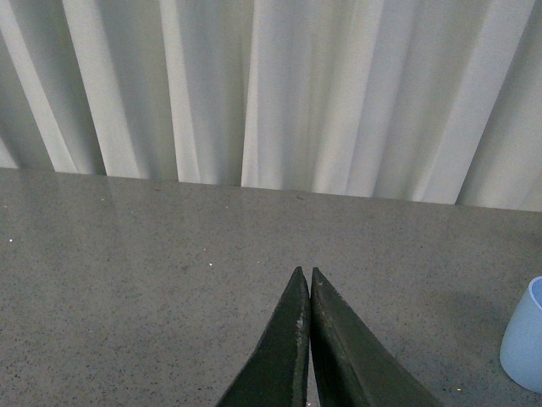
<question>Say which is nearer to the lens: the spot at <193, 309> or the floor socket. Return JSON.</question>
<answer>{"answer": null}</answer>
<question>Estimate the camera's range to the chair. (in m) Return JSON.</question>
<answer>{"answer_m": null}</answer>
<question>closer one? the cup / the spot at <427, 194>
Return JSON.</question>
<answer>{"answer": "cup"}</answer>
